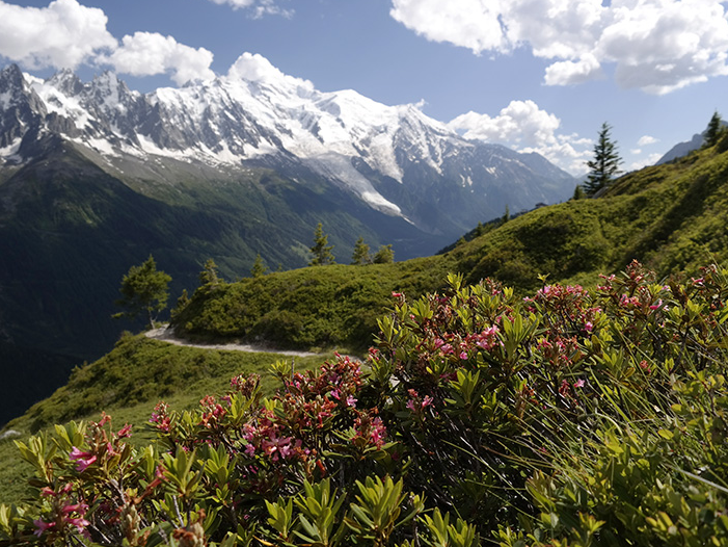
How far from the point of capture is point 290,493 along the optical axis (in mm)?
2634

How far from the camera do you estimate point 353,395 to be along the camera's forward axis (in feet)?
10.2

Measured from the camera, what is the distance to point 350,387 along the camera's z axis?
299 centimetres

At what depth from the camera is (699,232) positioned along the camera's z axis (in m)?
16.0

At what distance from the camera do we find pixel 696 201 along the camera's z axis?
1962 centimetres

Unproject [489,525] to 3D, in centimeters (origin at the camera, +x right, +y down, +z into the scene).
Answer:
(84, 168, 249)

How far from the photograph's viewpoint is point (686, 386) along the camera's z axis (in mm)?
1938

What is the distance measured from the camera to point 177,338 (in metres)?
32.6

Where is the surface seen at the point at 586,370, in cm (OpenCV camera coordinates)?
(177, 78, 295)

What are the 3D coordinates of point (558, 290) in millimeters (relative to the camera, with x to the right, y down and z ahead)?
(2048, 183, 3905)

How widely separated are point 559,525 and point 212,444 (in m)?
2.38

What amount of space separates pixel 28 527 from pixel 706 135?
3007 inches

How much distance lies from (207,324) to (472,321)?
3153 cm

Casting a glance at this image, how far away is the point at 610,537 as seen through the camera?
1515mm

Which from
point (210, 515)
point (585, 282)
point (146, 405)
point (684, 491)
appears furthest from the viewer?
point (146, 405)

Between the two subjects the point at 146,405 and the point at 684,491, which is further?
the point at 146,405

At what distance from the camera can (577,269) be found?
2176cm

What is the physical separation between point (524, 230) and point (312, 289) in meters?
17.2

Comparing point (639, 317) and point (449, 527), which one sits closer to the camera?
point (449, 527)

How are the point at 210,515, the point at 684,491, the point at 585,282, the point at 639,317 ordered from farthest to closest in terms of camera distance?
1. the point at 585,282
2. the point at 639,317
3. the point at 210,515
4. the point at 684,491

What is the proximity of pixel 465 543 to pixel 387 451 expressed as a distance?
2.63 ft

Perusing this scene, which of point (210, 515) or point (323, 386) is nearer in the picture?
point (210, 515)

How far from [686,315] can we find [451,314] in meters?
1.94
